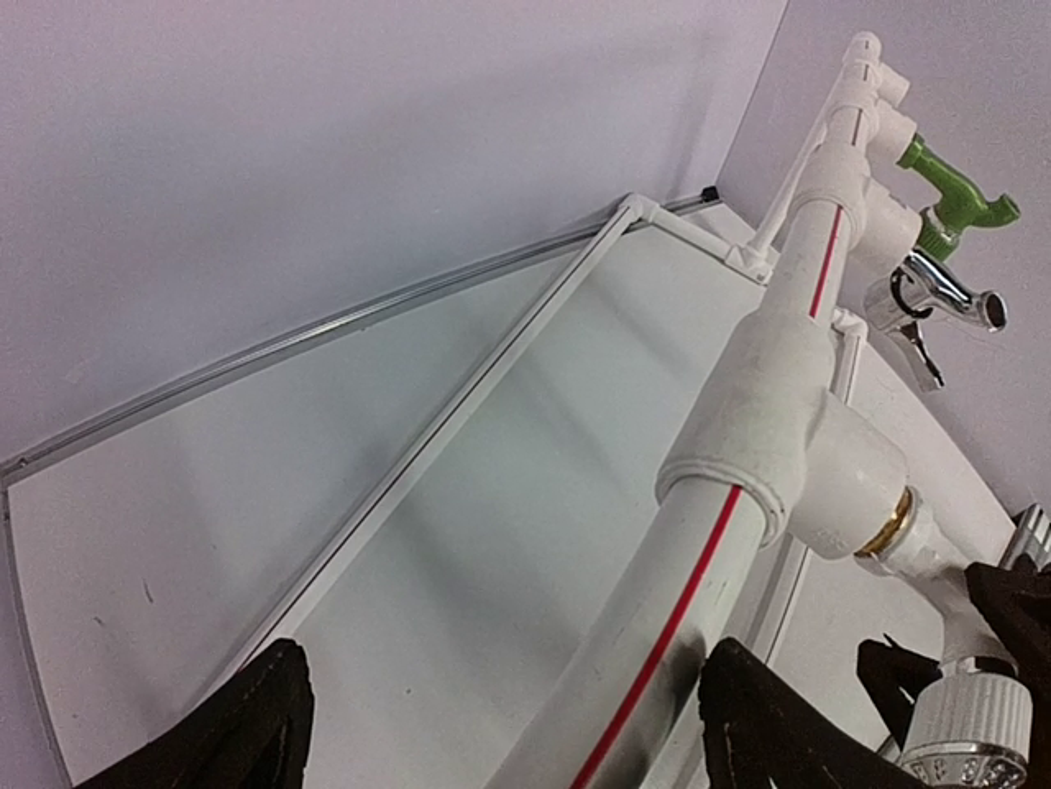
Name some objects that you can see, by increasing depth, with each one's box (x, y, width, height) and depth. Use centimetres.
1. white plastic pipe: [488, 477, 276, 312]; 9.5 cm
2. white plastic pipe: [788, 393, 118, 168]; 12.3 cm
3. white plastic pipe: [760, 201, 91, 124]; 16.8 cm
4. chrome faucet: [864, 248, 144, 143]; 23.8 cm
5. green plastic faucet: [898, 135, 122, 128]; 28.5 cm
6. white plastic pipe: [742, 33, 168, 227]; 36.1 cm
7. white plastic pipe: [184, 197, 458, 516]; 48.9 cm
8. white plastic pipe: [829, 307, 40, 97]; 70.9 cm
9. white plastic pipe: [622, 192, 109, 68]; 79.5 cm

